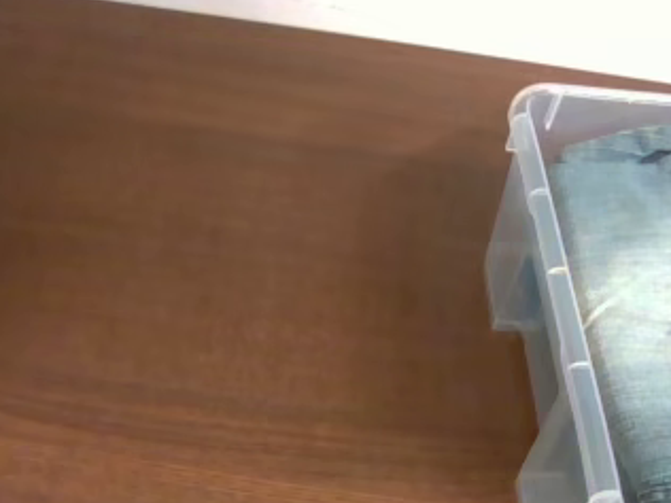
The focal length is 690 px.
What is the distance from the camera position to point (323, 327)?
0.451 meters

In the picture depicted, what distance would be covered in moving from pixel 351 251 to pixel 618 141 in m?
0.189

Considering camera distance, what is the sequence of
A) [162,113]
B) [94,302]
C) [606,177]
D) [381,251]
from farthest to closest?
[162,113]
[381,251]
[94,302]
[606,177]

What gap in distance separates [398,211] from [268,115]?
14.0 cm

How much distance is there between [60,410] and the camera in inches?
15.73

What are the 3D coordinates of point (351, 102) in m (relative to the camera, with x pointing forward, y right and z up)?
(0.591, 0.014, 0.125)

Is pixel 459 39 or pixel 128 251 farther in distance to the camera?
pixel 459 39

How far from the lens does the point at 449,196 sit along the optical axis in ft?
1.752

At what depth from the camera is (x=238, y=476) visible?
0.385 m

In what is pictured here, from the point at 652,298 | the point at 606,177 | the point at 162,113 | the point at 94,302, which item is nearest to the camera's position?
the point at 652,298

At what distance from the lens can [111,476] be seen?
0.378 m

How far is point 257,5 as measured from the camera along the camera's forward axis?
2.099ft

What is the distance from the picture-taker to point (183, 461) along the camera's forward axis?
38.7cm

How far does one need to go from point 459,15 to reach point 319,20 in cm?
12.7

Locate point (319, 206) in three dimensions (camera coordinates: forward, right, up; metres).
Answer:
(0.516, -0.012, 0.033)

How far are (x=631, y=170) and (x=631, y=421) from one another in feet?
0.536

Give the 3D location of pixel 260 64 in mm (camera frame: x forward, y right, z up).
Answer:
(612, -66, 163)

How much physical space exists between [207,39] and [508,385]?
1.323 ft

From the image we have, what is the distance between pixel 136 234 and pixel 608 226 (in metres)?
0.308

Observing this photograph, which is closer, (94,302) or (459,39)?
(94,302)

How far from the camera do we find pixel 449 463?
401mm

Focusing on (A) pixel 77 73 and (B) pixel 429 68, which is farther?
(B) pixel 429 68

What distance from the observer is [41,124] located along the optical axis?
54.4cm
